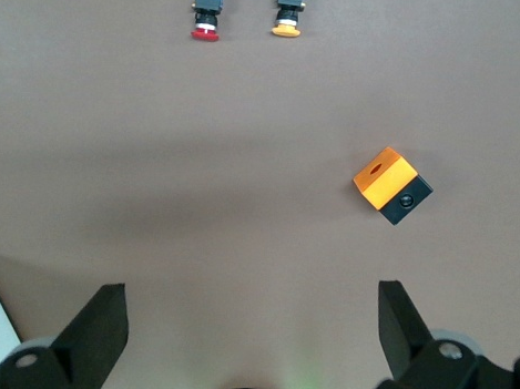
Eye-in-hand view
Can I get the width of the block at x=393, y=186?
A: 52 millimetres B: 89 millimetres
B
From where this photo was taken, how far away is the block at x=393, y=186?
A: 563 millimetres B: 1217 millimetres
A
